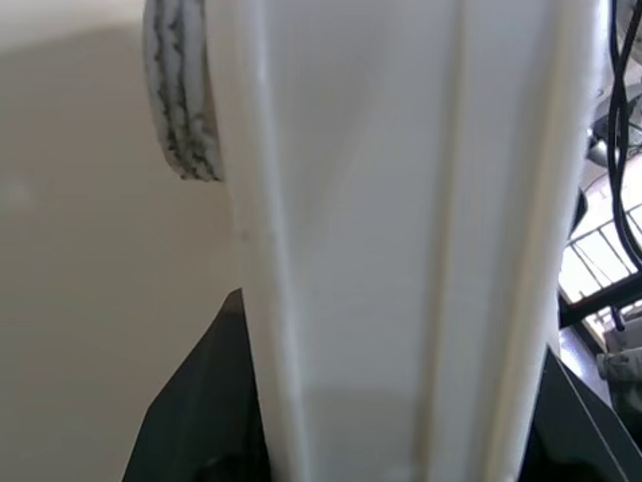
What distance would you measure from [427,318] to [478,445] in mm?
15

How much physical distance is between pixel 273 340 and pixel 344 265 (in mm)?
11

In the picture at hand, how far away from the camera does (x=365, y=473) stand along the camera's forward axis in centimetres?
5.9

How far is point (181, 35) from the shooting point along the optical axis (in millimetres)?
61

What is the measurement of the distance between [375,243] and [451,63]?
0.020 meters

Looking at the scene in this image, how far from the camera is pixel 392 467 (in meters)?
0.059

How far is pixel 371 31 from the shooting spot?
0.177 feet

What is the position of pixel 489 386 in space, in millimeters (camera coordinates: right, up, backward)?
(18, -16, -57)

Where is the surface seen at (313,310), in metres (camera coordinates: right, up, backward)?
(-0.001, -0.007, -0.057)

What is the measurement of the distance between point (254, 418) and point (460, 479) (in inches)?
0.96

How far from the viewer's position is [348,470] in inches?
2.33

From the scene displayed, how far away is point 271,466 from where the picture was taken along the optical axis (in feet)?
0.202

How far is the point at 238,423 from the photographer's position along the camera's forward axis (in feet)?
0.197

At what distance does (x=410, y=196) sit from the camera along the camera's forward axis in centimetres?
5.5

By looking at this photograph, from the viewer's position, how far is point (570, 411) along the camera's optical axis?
0.206ft

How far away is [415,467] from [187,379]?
0.030 metres

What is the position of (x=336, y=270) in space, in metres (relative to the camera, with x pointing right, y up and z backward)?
(0.002, -0.003, -0.056)

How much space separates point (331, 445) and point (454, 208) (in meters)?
0.029
